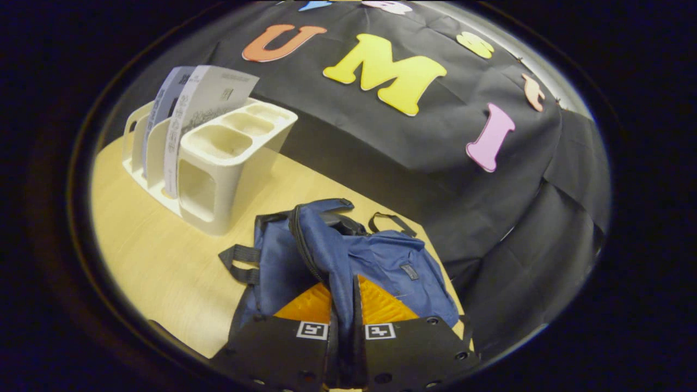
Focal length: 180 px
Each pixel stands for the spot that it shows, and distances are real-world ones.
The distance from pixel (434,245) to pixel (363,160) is 54 cm.
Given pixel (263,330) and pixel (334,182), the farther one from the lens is pixel (334,182).
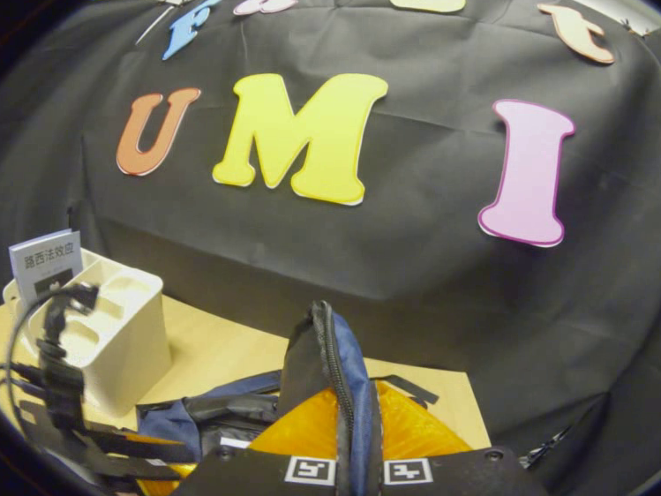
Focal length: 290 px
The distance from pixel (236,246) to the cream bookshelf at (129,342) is 33 cm.
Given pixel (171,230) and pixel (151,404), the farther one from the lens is pixel (171,230).
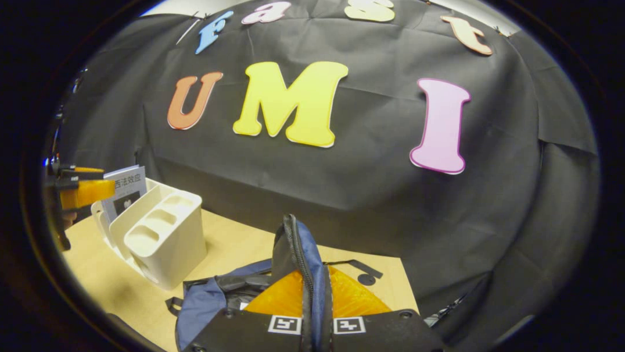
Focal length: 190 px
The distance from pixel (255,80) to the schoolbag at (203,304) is 75 cm.
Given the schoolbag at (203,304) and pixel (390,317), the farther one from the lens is the schoolbag at (203,304).
